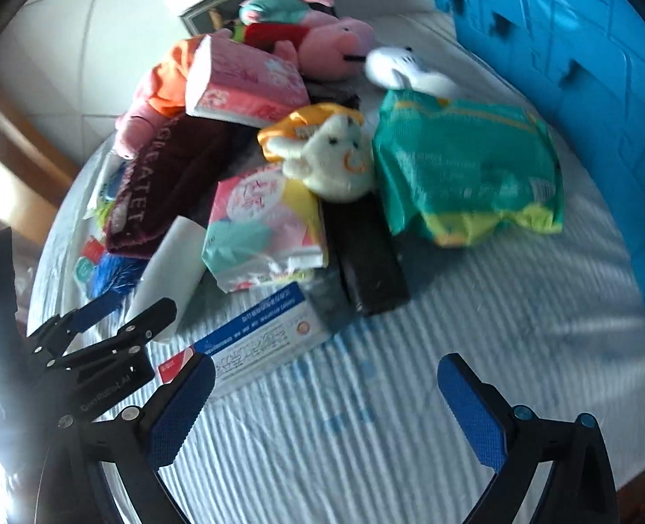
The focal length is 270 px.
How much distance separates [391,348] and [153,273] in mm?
191

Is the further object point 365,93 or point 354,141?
point 365,93

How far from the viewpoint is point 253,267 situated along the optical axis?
160 mm

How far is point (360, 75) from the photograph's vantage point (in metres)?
0.28

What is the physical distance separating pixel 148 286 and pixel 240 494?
179 mm

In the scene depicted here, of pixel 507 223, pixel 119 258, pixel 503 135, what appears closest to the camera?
pixel 503 135

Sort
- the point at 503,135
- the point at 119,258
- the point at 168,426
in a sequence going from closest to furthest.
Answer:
the point at 168,426 < the point at 503,135 < the point at 119,258

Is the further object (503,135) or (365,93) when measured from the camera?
(365,93)

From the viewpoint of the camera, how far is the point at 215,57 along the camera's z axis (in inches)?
6.77

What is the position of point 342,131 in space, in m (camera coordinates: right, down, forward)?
(0.012, -0.080, 0.150)

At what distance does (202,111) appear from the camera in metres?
0.20

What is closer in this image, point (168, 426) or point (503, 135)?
point (168, 426)

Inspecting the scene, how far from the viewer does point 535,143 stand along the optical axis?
128 millimetres

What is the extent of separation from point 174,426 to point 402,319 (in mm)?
143

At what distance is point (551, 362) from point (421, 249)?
0.415 ft

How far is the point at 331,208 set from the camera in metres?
0.17

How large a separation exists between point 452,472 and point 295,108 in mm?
327

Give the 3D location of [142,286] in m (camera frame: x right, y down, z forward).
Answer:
(-0.150, 0.019, 0.187)

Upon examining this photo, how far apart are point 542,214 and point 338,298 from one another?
0.16 meters

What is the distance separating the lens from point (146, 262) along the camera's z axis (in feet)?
0.83

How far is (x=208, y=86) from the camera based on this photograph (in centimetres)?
17.2

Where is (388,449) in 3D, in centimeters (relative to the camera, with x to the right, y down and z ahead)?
(4.1, 11.5, 13.3)

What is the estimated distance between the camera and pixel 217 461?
152 mm
